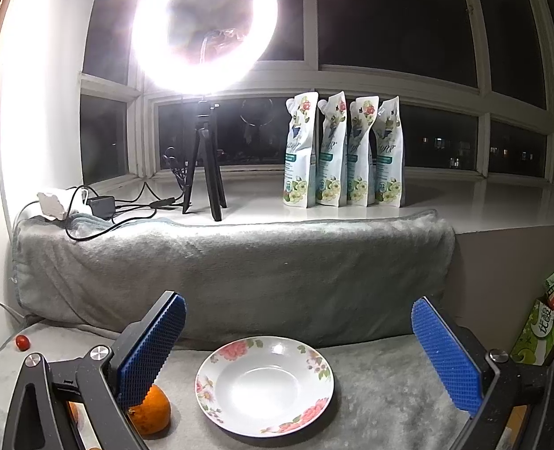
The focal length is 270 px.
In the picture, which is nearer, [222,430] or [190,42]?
[222,430]

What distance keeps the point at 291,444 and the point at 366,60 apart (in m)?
1.266

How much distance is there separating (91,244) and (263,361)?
1.054ft

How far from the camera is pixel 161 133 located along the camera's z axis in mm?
1088

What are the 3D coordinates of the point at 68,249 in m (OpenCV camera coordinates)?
(-0.359, 0.045, 0.369)

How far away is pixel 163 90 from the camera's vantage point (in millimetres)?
975

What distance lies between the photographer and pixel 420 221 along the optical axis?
0.386m

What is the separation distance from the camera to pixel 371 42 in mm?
949

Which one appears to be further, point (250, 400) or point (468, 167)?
point (468, 167)

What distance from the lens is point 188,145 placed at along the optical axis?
1.118 meters

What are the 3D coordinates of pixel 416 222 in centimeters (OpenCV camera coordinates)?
(21.6, -0.3, 38.5)

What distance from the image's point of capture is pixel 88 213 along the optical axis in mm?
413

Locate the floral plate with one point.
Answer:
(224, 408)

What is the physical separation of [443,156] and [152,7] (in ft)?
4.212

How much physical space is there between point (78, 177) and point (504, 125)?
1859mm

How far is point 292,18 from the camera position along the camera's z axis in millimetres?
905

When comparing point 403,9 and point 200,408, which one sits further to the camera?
point 403,9

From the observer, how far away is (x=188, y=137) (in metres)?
1.106
